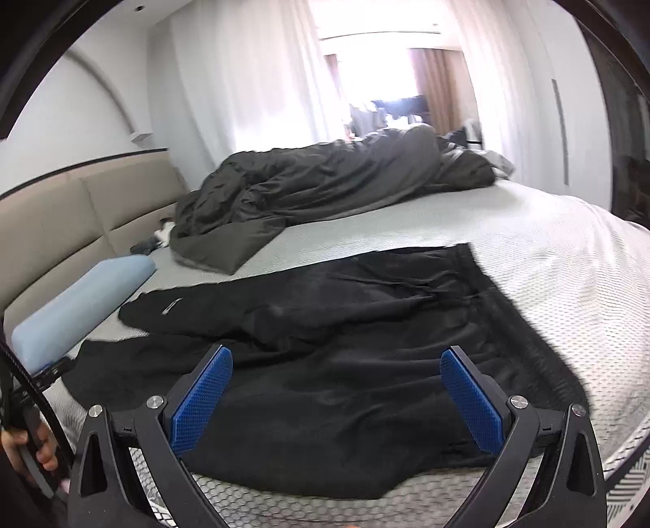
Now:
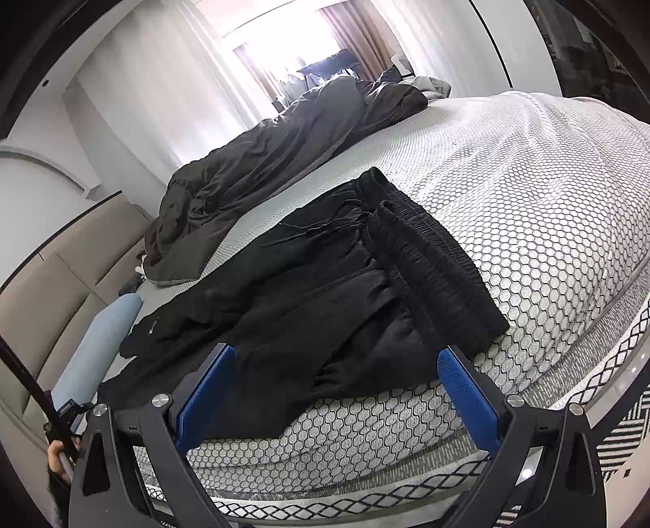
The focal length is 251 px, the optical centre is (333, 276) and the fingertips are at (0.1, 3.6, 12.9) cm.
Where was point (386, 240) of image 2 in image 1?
[506, 331]
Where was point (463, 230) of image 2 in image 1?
[552, 337]
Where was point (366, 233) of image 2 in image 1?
[475, 314]
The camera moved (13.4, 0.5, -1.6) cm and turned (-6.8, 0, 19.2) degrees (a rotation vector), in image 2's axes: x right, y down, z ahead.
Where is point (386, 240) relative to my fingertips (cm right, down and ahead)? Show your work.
Same point in image 1: (506, 331)
Lens distortion: too large to triangulate
Depth ≈ 22.7 cm
Right of the camera = (x − centre x) × depth ÷ focal length = (386 − 333) × 22.7 ÷ 251 = 4.8 cm
Down from the camera = (y − centre y) × depth ÷ focal length = (240 − 276) × 22.7 ÷ 251 = -3.3 cm
Offset = (right, down, depth) − fingertips = (4.8, -3.3, 22.7) − (0.1, 3.6, 12.9) = (4.7, -6.9, 9.8) cm
Is that point where the fingertips would close? no
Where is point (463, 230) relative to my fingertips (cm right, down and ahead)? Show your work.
Same point in image 1: (552, 337)
Lens distortion: too large to triangulate
Depth ≈ 22.8 cm
Right of the camera ≈ 13.3 cm
Down from the camera ≈ -4.6 cm
Offset = (right, down, depth) − fingertips = (13.3, -4.6, 22.8) − (0.1, 3.6, 12.9) = (13.2, -8.2, 9.9) cm
Is that point where the fingertips would close? no
